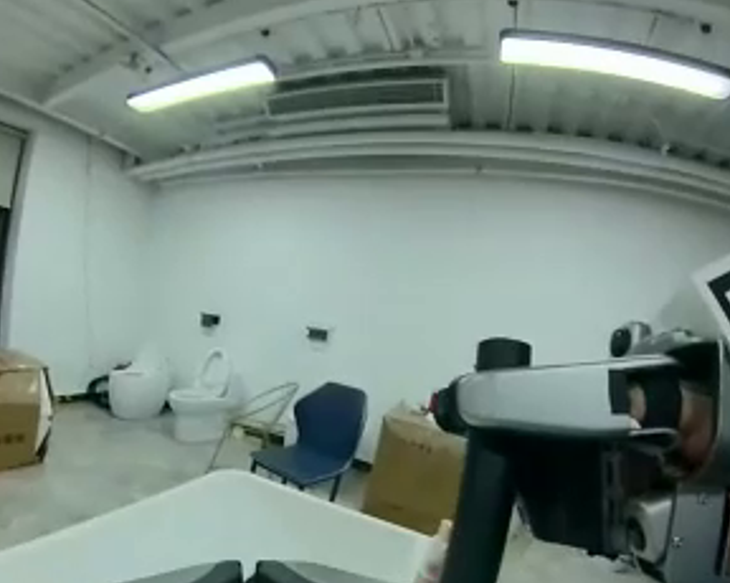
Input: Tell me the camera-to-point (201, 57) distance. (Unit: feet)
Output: 7.8
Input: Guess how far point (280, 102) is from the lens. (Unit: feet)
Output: 8.8
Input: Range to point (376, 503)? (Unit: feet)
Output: 6.9
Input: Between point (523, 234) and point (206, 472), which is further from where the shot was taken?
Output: point (523, 234)
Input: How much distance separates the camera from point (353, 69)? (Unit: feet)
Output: 7.7
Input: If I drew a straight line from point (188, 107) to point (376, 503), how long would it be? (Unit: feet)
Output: 11.1
